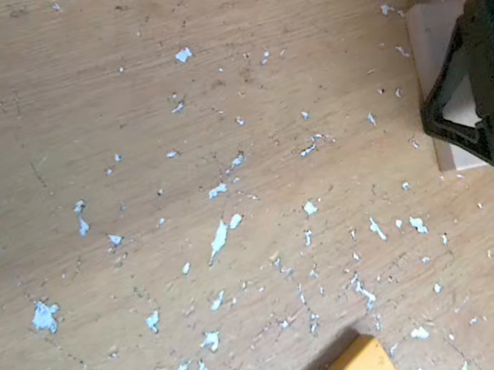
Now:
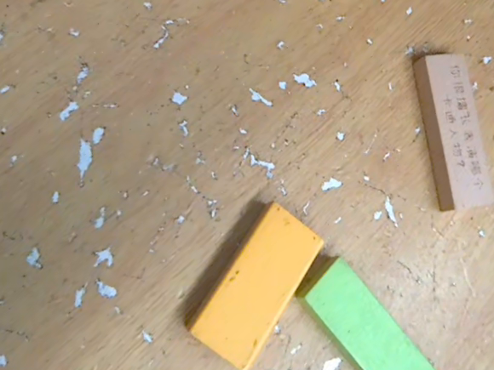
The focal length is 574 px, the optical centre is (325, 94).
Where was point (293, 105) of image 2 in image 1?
[403, 245]
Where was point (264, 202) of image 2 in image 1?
[360, 331]
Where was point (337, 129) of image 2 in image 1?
[436, 282]
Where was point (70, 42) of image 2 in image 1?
[233, 128]
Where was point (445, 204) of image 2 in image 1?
out of view
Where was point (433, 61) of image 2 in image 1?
out of view
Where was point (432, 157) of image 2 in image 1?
out of view
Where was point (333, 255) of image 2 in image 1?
out of view
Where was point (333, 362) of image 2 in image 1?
out of view
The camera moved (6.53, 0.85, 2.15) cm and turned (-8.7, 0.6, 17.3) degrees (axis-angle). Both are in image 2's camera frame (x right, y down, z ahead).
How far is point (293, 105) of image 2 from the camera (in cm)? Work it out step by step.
Same point in image 1: (403, 245)
Lens distortion: small, but non-square pixels can throw off triangulation
Depth by eye ≈ 27.8 cm
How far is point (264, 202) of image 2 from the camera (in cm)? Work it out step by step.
Same point in image 1: (360, 331)
Lens distortion: small, but non-square pixels can throw off triangulation
Depth by eye ≈ 26.3 cm
